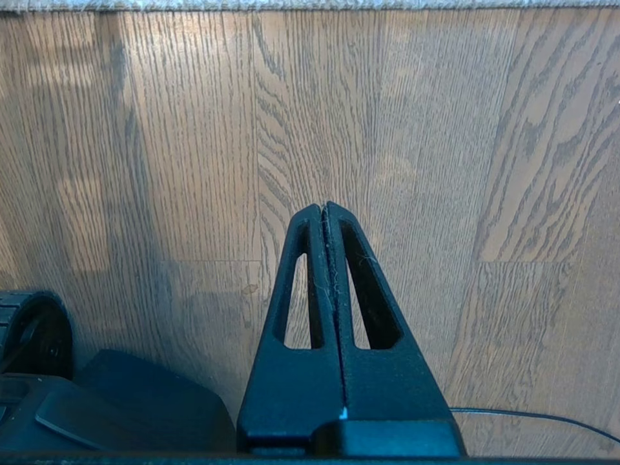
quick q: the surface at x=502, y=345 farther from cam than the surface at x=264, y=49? yes
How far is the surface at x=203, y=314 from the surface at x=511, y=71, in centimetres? 43.7
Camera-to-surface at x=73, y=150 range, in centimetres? 43.9
